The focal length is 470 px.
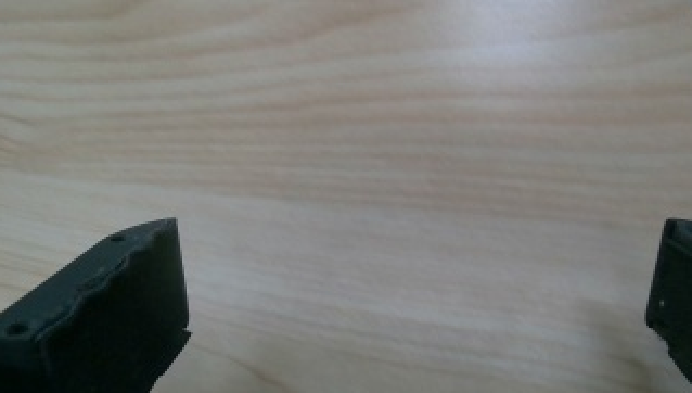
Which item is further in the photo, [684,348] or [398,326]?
[398,326]

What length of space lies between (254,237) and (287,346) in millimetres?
31

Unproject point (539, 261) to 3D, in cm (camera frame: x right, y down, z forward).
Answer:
(4.7, 1.6, 11.2)

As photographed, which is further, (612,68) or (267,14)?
(267,14)

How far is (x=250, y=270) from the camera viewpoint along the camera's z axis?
0.12 metres

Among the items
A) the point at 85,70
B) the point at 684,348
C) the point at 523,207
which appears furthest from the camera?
the point at 85,70

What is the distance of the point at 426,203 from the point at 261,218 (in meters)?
0.04

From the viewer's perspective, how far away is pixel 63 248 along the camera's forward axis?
0.444 ft

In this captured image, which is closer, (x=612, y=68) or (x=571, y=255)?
(x=571, y=255)

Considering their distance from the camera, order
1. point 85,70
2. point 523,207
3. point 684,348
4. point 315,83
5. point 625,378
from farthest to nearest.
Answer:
point 85,70, point 315,83, point 523,207, point 625,378, point 684,348

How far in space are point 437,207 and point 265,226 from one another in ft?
0.15

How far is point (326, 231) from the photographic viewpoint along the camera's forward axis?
0.13 m

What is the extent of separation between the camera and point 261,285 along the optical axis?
12.0 cm

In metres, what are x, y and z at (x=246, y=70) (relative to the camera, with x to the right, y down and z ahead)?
(-0.033, -0.043, 0.163)

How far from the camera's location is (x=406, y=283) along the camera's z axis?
0.11 m

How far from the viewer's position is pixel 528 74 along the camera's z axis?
0.14 metres

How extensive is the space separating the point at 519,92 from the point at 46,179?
147 mm

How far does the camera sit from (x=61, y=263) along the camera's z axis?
133mm

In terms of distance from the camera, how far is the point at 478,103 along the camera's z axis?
0.14 metres

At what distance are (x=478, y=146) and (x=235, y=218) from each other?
2.79 inches

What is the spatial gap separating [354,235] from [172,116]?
0.08 m

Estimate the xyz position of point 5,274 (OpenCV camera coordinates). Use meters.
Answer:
(-0.093, 0.021, 0.134)

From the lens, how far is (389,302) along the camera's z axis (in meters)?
0.11
